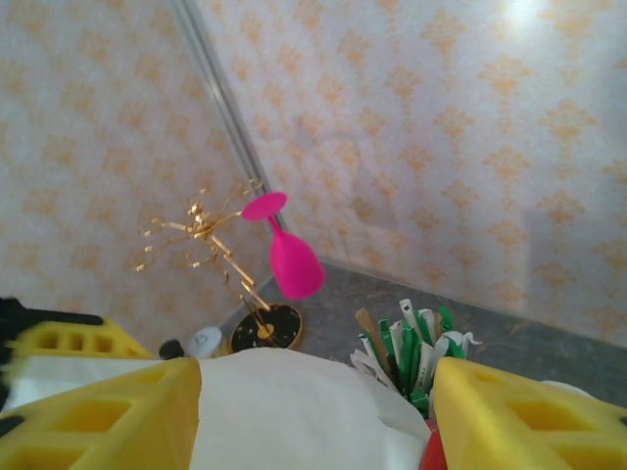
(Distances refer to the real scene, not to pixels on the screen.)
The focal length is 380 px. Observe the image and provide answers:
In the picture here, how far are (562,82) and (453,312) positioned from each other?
0.420 metres

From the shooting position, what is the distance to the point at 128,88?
69.9cm

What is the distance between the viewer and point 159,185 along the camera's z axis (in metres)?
0.777

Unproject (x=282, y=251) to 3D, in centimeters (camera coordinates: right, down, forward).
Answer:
(-5.5, 3.1, 61.0)

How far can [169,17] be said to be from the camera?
72.6cm

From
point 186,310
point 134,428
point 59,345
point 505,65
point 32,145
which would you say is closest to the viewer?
point 134,428

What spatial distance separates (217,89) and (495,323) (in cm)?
71.3

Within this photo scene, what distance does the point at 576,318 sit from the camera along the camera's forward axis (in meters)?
0.603

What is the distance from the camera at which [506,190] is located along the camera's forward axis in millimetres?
556

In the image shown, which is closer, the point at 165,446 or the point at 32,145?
the point at 165,446

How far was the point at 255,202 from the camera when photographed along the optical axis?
0.604m

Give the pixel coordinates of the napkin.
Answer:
(285,393)

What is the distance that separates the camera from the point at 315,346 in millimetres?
735

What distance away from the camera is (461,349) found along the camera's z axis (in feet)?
1.354

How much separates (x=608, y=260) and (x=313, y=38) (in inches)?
21.38

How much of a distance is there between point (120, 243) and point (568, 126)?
0.758 metres

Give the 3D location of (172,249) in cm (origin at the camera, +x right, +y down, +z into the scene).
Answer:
(-31.3, 3.8, 82.6)
